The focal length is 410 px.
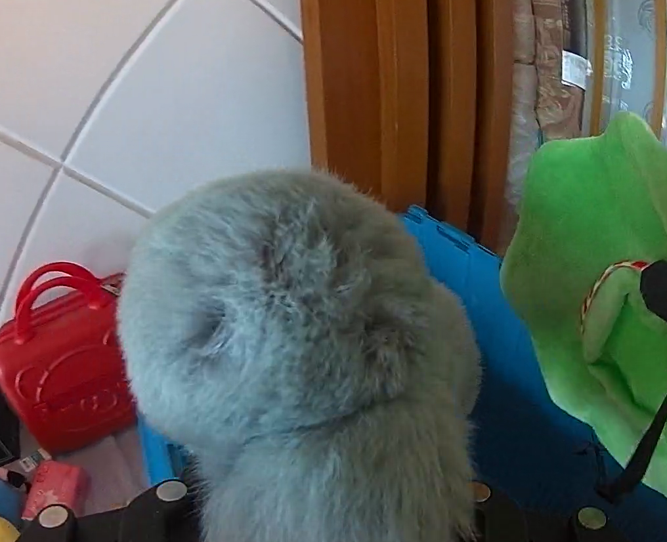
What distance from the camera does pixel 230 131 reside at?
25.91 inches

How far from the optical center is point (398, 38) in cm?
59.2

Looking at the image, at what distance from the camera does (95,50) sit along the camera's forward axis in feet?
1.559

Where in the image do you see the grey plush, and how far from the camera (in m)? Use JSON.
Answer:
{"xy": [301, 367], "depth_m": 0.066}

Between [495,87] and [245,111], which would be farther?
[495,87]

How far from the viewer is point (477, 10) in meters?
0.678

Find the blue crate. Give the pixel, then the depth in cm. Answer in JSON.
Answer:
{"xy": [511, 407], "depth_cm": 43.5}

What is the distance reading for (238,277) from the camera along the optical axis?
0.221ft

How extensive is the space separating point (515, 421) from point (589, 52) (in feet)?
3.464

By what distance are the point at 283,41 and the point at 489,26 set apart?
424 millimetres

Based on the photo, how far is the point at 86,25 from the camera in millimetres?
448

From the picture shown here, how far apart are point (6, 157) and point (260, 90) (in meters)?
0.444

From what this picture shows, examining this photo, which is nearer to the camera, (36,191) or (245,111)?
(36,191)

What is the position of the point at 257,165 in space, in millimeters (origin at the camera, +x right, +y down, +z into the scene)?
(-138, -196, 714)

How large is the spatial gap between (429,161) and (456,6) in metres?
0.330

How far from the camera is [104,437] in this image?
1.824 ft

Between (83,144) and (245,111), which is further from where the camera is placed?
(245,111)

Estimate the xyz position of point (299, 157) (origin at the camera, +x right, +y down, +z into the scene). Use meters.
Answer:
(-0.063, -0.218, 0.753)

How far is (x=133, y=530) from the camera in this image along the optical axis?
0.193 ft
